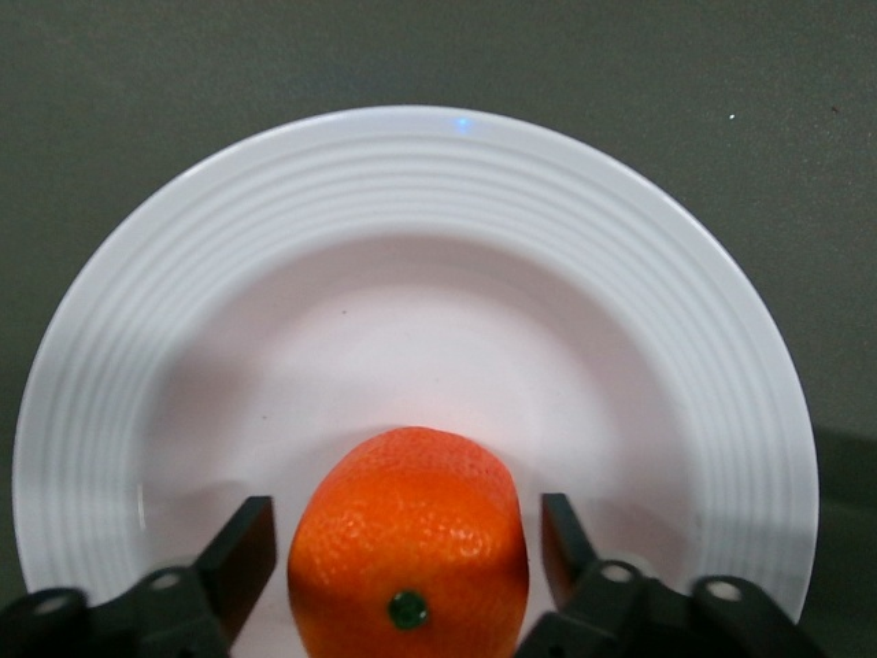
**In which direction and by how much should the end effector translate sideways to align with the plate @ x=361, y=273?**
left 0.013 metres

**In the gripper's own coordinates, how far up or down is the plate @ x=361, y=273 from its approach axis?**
up 0.081 metres

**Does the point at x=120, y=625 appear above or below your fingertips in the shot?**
below

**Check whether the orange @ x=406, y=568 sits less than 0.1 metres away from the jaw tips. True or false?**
true

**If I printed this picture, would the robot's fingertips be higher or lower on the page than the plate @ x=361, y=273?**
lower

